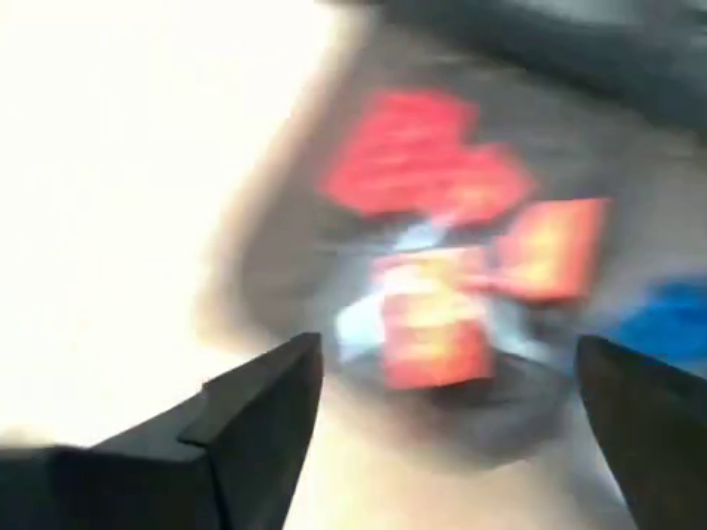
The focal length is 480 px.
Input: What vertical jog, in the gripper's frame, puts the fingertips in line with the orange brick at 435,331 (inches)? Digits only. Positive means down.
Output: 2.3
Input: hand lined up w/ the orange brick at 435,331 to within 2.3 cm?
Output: no
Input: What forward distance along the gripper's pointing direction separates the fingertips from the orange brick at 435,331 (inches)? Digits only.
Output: 4.5
